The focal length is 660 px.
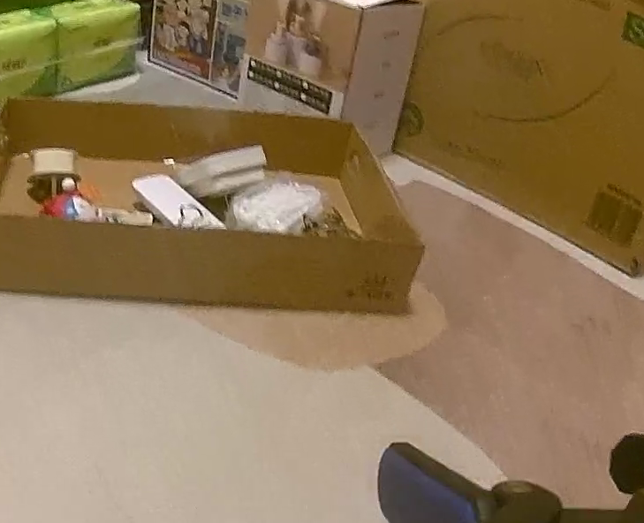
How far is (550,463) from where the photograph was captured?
410 millimetres

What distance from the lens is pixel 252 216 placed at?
0.523 metres

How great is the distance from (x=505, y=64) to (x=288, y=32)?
224 millimetres

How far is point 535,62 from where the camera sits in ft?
2.037

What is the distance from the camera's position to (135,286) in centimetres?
43.4

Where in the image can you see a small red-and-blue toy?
[68, 205]

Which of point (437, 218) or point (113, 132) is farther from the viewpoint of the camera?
point (437, 218)

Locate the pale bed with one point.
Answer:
(94, 418)

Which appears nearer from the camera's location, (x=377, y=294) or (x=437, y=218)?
(x=377, y=294)

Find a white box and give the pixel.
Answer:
[333, 42]

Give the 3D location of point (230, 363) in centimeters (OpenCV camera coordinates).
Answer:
(-5.8, 6.5, 41.7)

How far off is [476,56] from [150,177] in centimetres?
35.9

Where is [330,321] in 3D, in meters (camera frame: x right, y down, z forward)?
(0.007, 0.043, 0.477)

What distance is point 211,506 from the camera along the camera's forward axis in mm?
326

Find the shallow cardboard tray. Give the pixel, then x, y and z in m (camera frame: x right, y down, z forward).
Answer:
[183, 262], at (-0.091, 0.001, 0.429)

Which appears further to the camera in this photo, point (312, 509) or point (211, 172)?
point (211, 172)

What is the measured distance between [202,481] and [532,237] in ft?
1.490

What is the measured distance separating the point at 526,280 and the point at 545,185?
0.130m

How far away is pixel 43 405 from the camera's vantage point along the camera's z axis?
1.144 ft

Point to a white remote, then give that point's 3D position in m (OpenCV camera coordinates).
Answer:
[173,193], at (-0.121, -0.057, 0.533)

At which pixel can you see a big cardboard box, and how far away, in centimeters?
(546,37), 60.4 centimeters

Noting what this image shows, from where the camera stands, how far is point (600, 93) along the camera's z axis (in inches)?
23.48

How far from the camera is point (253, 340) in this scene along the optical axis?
0.441 metres
